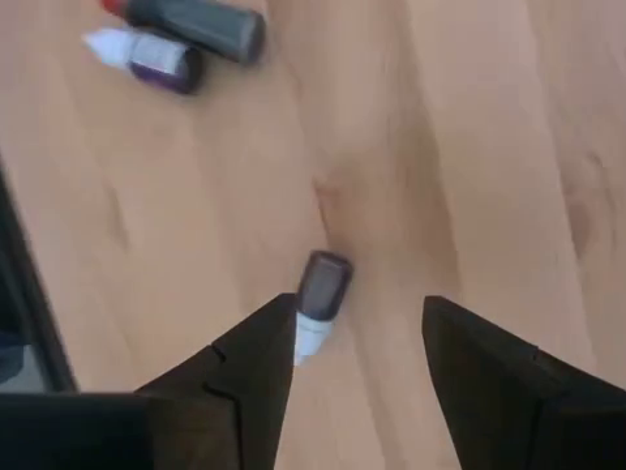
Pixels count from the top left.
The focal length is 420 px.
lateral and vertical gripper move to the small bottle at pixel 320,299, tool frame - left by 0.5 in, down by 1.0 in
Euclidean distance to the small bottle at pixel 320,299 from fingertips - 2.4 in
